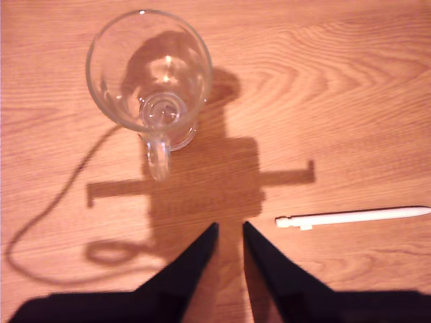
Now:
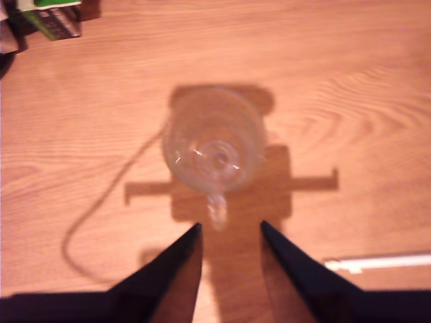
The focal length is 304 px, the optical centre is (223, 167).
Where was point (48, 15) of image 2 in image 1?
out of view
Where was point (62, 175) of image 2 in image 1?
out of view
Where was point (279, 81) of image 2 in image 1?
[233, 30]
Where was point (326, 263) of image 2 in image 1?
[278, 221]
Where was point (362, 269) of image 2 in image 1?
[312, 226]
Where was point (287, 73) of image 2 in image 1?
[243, 22]
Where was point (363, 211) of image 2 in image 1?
[316, 169]
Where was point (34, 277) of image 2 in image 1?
out of view
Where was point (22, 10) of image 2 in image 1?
out of view
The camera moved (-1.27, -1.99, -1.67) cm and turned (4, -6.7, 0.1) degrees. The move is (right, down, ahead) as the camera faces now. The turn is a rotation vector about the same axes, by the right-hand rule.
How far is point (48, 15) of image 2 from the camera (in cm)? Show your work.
In image 1: out of view, so can't triangulate
Estimated depth ≈ 26.6 cm
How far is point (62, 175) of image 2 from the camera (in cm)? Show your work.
In image 1: out of view, so can't triangulate
Estimated depth ≈ 28.5 cm
